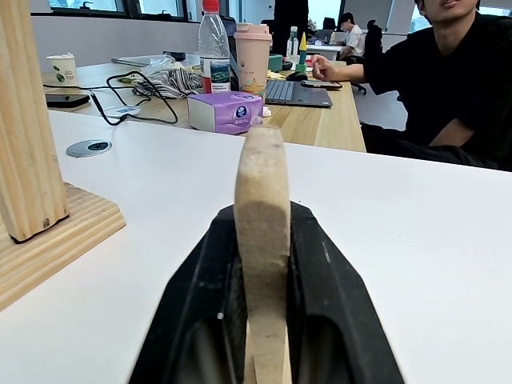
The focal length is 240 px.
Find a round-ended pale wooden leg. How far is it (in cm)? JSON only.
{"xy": [262, 196], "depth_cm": 5.7}
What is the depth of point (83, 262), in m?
0.185
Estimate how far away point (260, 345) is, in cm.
8.0
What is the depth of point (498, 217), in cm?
24.6
